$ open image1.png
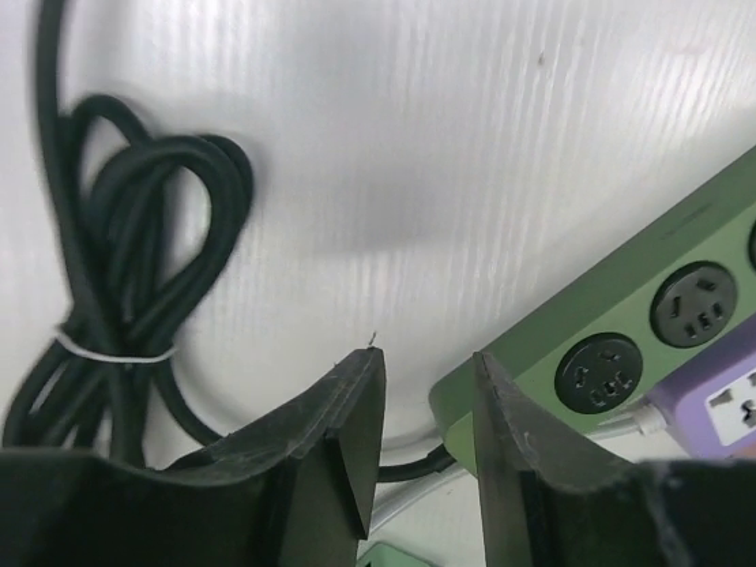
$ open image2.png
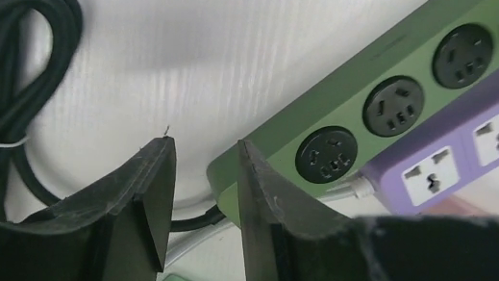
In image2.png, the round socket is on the right.
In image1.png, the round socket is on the right.
